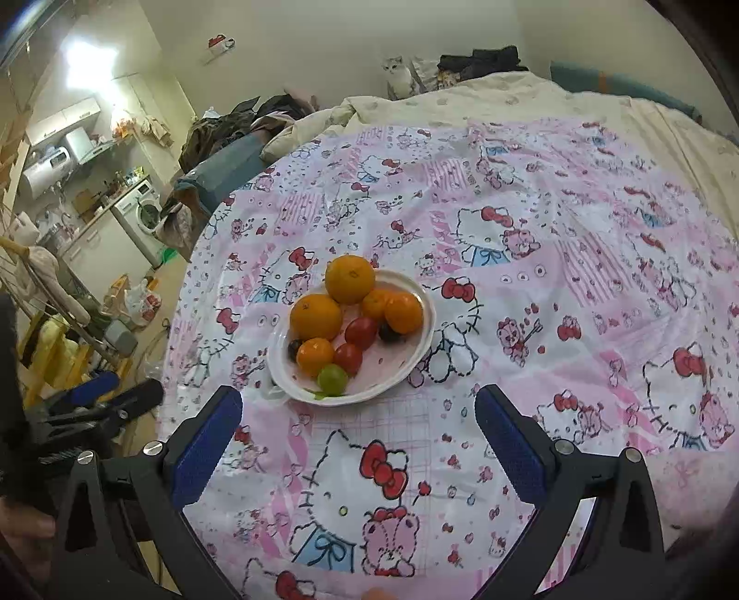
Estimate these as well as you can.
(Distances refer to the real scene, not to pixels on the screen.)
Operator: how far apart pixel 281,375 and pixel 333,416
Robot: 3.0 inches
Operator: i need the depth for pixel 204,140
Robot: 30.4 inches
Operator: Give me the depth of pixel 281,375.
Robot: 11.9 inches
